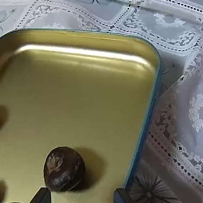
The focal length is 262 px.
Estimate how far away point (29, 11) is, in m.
0.357
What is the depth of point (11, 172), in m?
0.254
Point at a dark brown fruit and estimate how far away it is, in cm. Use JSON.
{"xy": [64, 169], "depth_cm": 20.9}
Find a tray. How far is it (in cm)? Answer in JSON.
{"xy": [77, 54], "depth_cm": 29.6}
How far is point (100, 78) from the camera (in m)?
0.277
